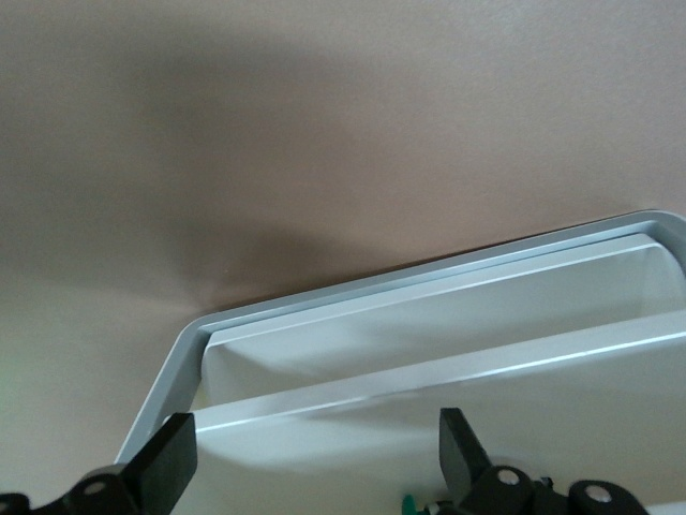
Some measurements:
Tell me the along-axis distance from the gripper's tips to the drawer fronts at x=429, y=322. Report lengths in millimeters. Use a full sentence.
The remaining forward travel before the fingers are even with the drawer fronts at x=429, y=322 is 61 millimeters.

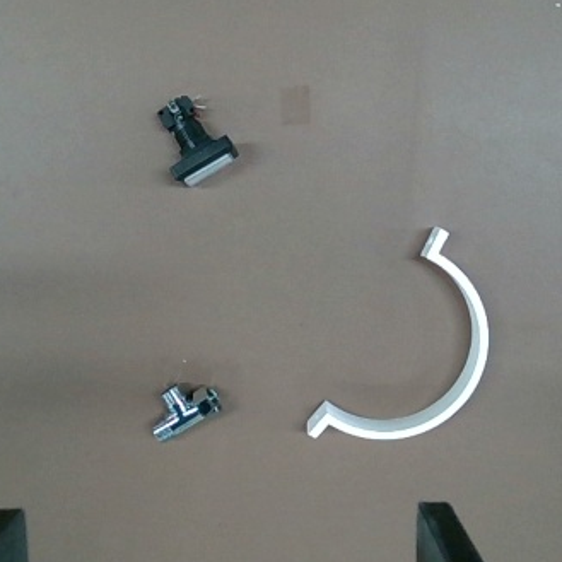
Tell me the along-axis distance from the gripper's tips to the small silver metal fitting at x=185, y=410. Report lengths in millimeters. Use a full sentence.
The remaining forward travel before the fingers are even with the small silver metal fitting at x=185, y=410 is 363 millimeters.

